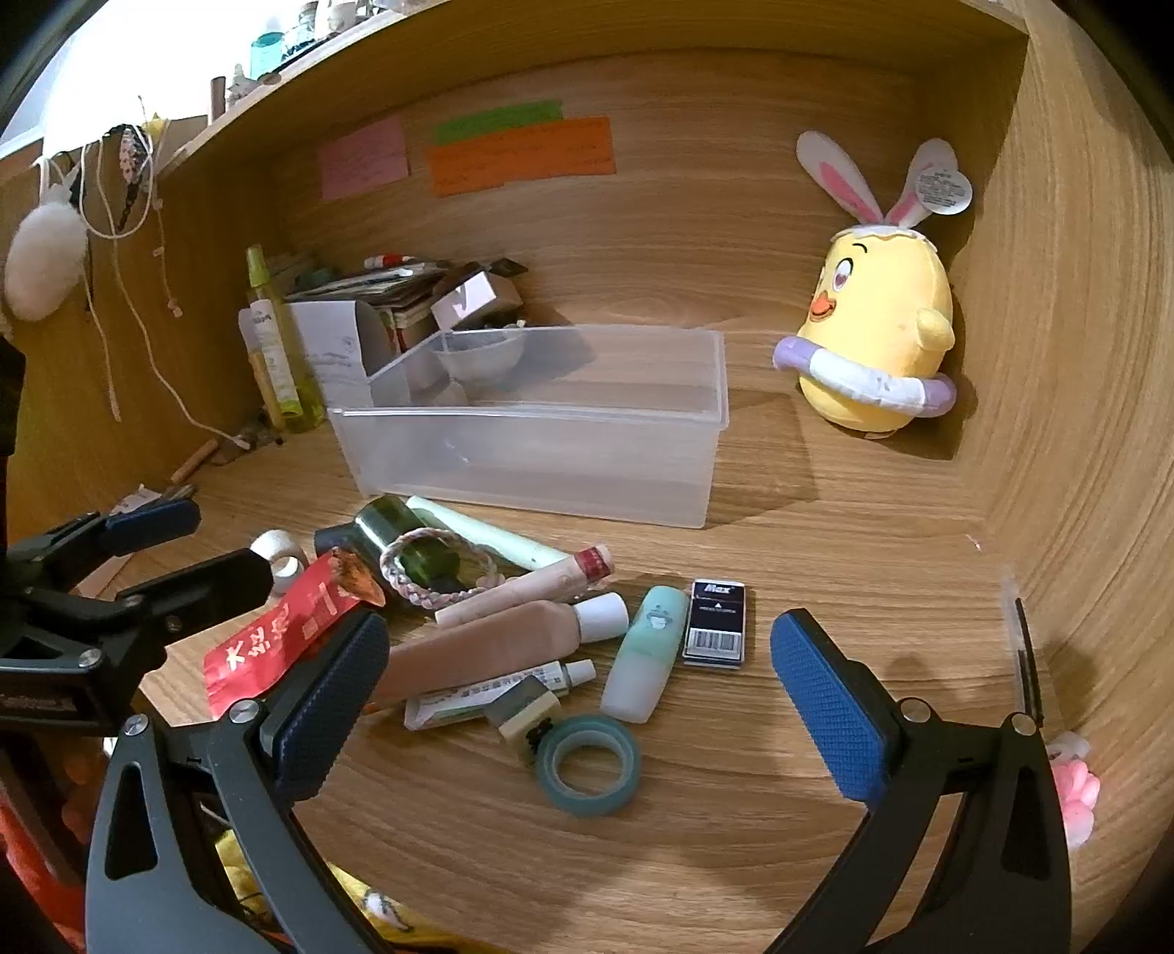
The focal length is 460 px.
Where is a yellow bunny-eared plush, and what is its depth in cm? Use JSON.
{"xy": [882, 306], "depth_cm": 25.3}
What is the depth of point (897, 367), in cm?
25.8
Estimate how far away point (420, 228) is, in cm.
45.4
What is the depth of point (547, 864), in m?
0.124
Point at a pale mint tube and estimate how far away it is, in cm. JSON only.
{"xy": [519, 551], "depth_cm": 24.2}
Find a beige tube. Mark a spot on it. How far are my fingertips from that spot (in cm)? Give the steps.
Where the fingertips would meet: at (582, 613), depth ≈ 12.9 cm
Beige tube: at (569, 577), depth ≈ 20.0 cm
Forward = object depth − fingertip depth = 20.0 − 12.9 = 7.1 cm
Right of the fingertips ≈ -0.5 cm
Down from the fingertips ≈ 0.4 cm
Distance = √(forward² + right² + down²) = √(7.1² + (-0.5)² + 0.4²) = 7.1 cm
